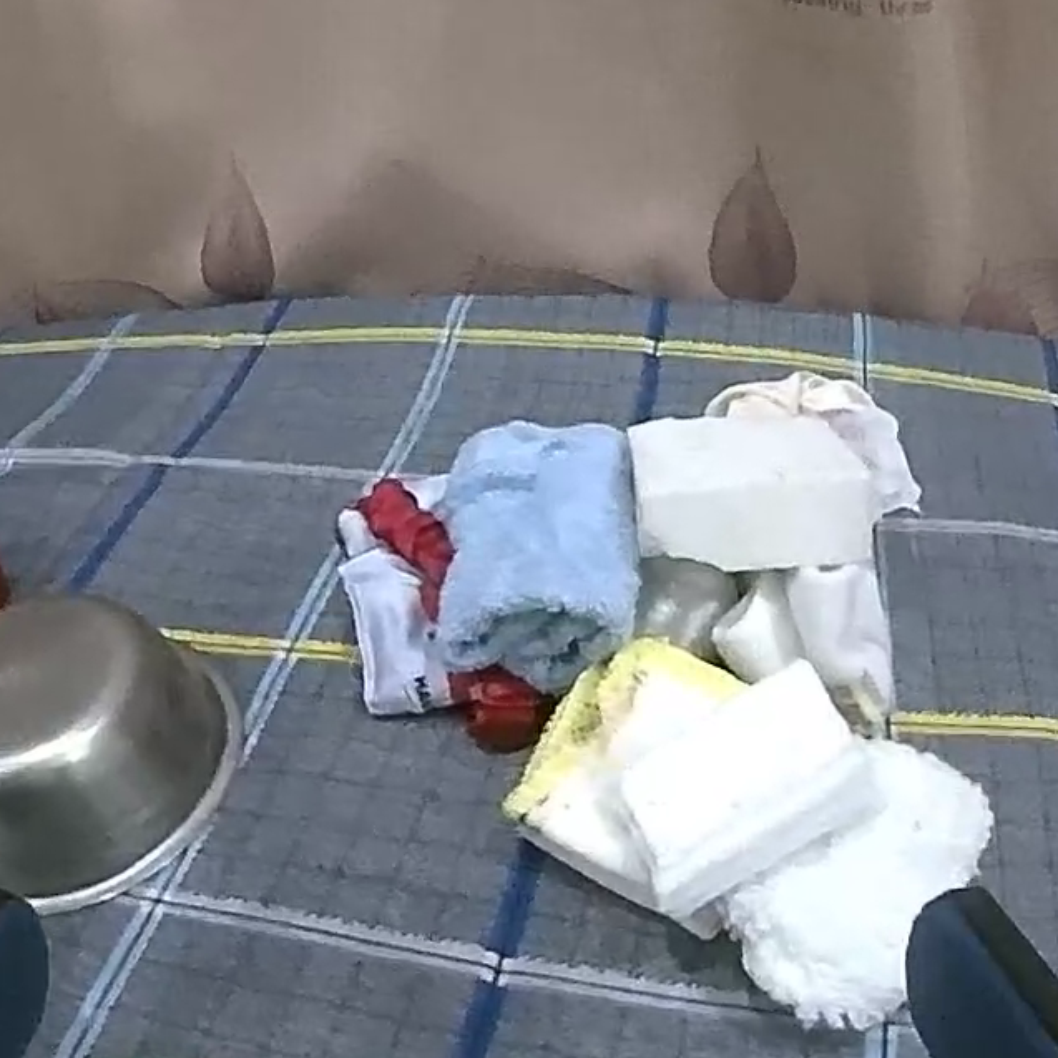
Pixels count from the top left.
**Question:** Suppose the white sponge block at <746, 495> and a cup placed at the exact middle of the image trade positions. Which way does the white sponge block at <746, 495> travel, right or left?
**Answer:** Left

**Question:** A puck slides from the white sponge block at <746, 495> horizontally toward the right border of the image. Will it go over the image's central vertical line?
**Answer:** No

